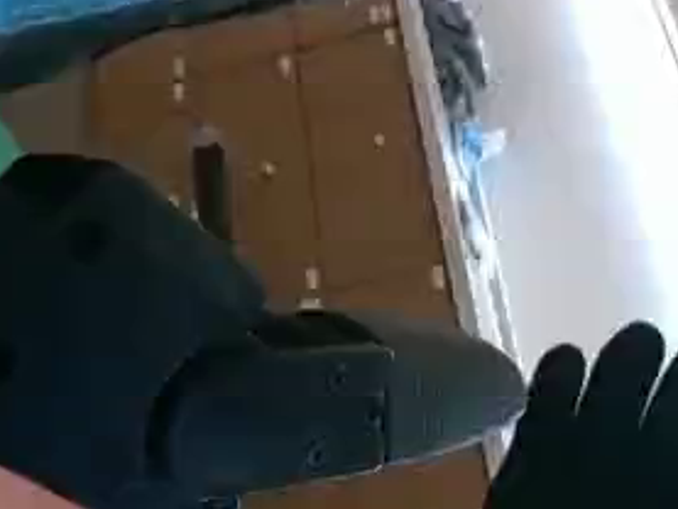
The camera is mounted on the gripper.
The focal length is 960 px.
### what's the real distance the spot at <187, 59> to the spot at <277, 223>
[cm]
roughly 52 cm

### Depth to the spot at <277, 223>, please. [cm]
roughly 207 cm

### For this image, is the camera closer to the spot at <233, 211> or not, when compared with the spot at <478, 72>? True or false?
true

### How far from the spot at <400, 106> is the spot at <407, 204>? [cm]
roughly 25 cm

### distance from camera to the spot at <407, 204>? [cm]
roughly 204 cm

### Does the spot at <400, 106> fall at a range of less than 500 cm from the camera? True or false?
true

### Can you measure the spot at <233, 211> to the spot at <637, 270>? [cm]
roughly 89 cm

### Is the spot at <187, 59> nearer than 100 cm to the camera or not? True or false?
false

